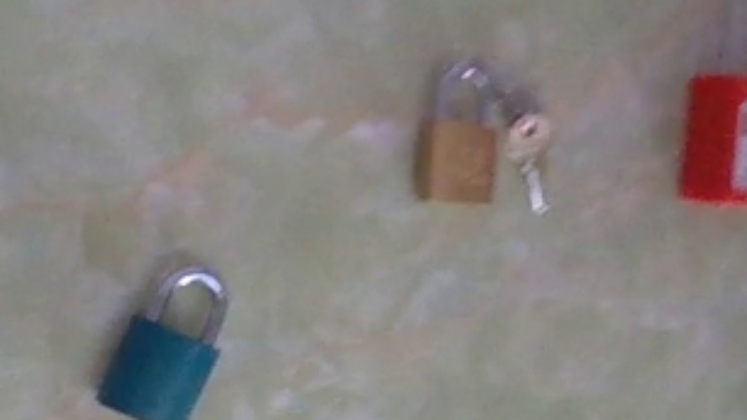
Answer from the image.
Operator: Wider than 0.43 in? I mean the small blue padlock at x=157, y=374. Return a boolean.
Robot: true
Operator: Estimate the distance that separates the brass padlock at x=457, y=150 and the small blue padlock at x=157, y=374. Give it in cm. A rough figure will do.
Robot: ~11 cm
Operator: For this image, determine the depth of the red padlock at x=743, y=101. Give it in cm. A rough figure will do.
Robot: ~33 cm
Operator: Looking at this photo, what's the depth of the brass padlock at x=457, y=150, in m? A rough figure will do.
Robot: ~0.29 m
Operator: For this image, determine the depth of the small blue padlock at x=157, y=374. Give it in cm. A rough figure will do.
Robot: ~24 cm
